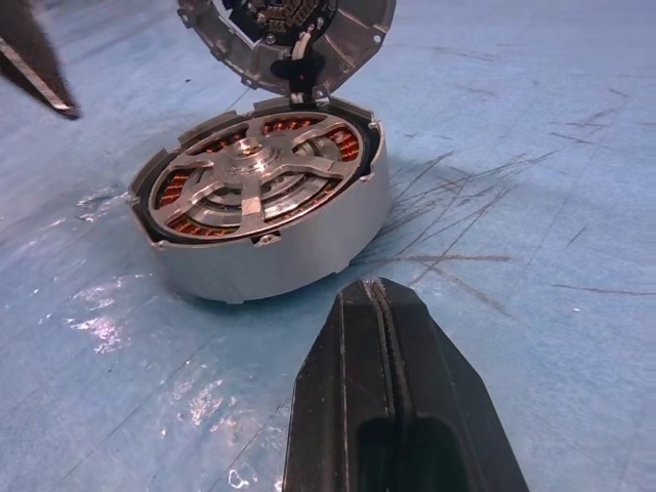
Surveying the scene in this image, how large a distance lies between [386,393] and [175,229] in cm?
9.0

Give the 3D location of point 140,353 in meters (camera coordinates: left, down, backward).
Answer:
(0.060, 0.035, -0.134)

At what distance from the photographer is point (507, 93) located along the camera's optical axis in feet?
0.668

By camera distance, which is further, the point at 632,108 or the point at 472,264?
the point at 632,108

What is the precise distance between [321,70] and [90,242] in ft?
0.425

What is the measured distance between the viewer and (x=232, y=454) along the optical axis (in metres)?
0.103

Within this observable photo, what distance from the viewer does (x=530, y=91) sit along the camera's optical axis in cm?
20.0

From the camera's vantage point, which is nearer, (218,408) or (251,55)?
(218,408)

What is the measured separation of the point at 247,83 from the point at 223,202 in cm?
6.5

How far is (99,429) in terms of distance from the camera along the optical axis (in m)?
0.116

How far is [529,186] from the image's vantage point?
152 mm

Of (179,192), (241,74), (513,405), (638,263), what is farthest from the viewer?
(241,74)

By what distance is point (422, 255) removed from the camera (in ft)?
0.453

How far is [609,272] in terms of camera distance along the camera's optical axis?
11.8 centimetres

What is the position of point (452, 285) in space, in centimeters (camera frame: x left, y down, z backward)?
(-4.0, 1.2, -12.7)

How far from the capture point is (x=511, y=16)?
10.87 inches

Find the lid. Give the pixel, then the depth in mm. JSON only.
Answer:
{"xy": [286, 36], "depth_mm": 155}

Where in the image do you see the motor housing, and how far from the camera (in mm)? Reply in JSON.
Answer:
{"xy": [269, 240], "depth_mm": 112}

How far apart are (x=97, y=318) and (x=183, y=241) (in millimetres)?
58
